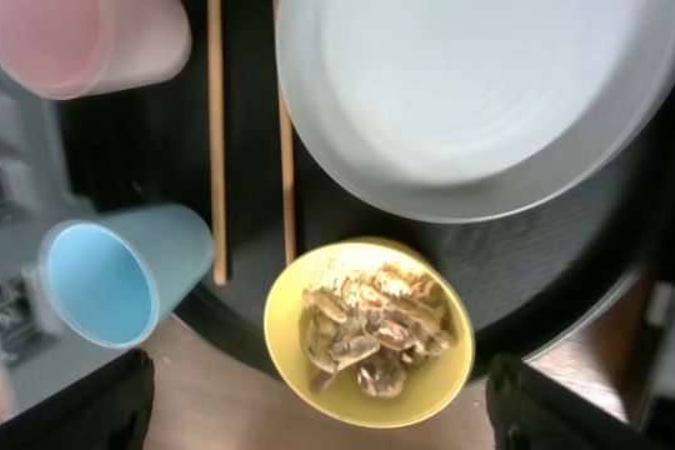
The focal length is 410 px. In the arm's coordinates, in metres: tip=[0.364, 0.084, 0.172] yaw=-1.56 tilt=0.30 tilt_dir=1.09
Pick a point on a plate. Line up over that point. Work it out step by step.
Plate: pixel (466, 101)
Where the gripper would land: (390, 211)
Gap right in the image ~ 0.038 m
Gap up in the image ~ 0.062 m
Image right, in the arm's axes = (cos(yaw), sin(yaw)) = (cos(-1.56), sin(-1.56)) = (0.011, -1.000)
Image up, in the arm's axes = (-sin(yaw), cos(yaw)) = (1.000, 0.011)
Move = gap right * image right + gap up * image up = 0.038 * (0.011, -1.000) + 0.062 * (1.000, 0.011) = (0.062, -0.037) m
Target = tip + move = (0.364, 0.084) + (0.062, -0.037) = (0.426, 0.047) m
Length of the move = sqrt(0.062**2 + (-0.037)**2) = 0.072 m
Lined up to begin with (within 0.02 m)? 0.072 >= 0.02, so no
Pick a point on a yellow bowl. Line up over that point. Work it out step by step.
Yellow bowl: pixel (436, 380)
Where the gripper would land: (390, 211)
Gap right in the image ~ 0.034 m
Gap up in the image ~ -0.095 m
Image right, in the arm's axes = (cos(yaw), sin(yaw)) = (cos(-1.56), sin(-1.56)) = (0.011, -1.000)
Image up, in the arm's axes = (-sin(yaw), cos(yaw)) = (1.000, 0.011)
Move = gap right * image right + gap up * image up = 0.034 * (0.011, -1.000) + (-0.095) * (1.000, 0.011) = (-0.095, -0.035) m
Target = tip + move = (0.364, 0.084) + (-0.095, -0.035) = (0.269, 0.049) m
Length of the move = sqrt((-0.095)**2 + (-0.035)**2) = 0.101 m
Lined up to begin with (within 0.02 m)? 0.101 >= 0.02, so no
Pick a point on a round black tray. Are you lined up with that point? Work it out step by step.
Round black tray: pixel (539, 266)
Where the gripper would land: (390, 211)
Gap right in the image ~ 0.087 m
Gap up in the image ~ -0.030 m
Image right, in the arm's axes = (cos(yaw), sin(yaw)) = (cos(-1.56), sin(-1.56)) = (0.011, -1.000)
Image up, in the arm's axes = (-sin(yaw), cos(yaw)) = (1.000, 0.011)
Move = gap right * image right + gap up * image up = 0.087 * (0.011, -1.000) + (-0.030) * (1.000, 0.011) = (-0.029, -0.087) m
Target = tip + move = (0.364, 0.084) + (-0.029, -0.087) = (0.335, -0.003) m
Length of the move = sqrt((-0.029)**2 + (-0.087)**2) = 0.092 m
Lined up (within 0.02 m)? 0.092 >= 0.02, so no
